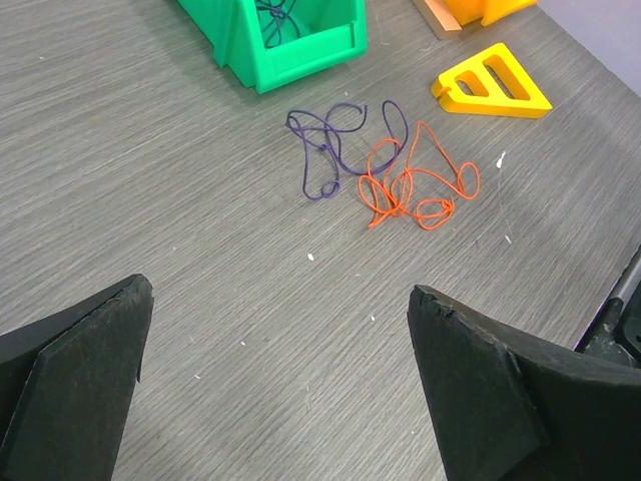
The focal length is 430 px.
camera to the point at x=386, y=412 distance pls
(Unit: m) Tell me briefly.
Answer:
The depth is 0.286 m.
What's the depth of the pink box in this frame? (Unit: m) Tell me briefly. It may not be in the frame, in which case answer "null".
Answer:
null
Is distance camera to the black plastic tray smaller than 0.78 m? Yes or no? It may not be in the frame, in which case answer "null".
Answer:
null
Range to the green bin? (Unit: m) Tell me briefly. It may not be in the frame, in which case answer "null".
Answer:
It's about 0.350 m away.
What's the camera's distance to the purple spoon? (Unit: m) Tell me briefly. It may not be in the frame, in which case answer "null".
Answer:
null
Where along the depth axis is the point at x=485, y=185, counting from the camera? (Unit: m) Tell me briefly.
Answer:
It's roughly 0.411 m from the lens.
